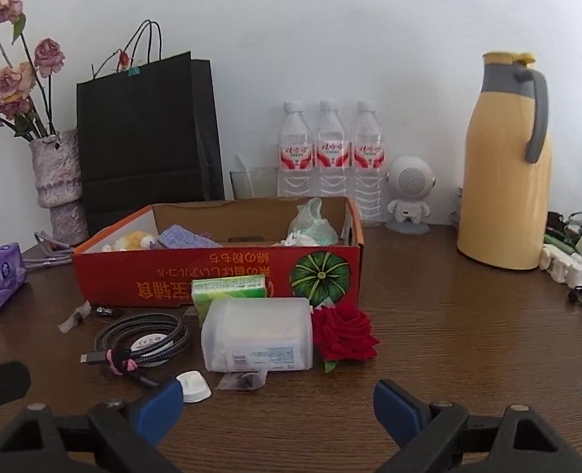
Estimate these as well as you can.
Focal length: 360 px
What's the distance from my viewpoint to pixel (510, 96)?
1. 7.2 inches
2. 71.4 inches
3. 33.2 inches
4. 15.5 inches
4.
In this picture, how far from the camera is pixel (561, 288)?
1. 7.2 inches
2. 68.7 inches
3. 32.3 inches
4. 15.2 inches
4.
Distance of pixel (335, 280) from the lens?
1. 13.6 inches
2. 20.5 inches
1.
Tell me if pixel (272, 329) is farther away than pixel (504, 97).
1. Yes
2. No
2.
If you measured from the camera, would pixel (477, 281) or pixel (323, 9) be closer?
1. pixel (323, 9)
2. pixel (477, 281)
2.
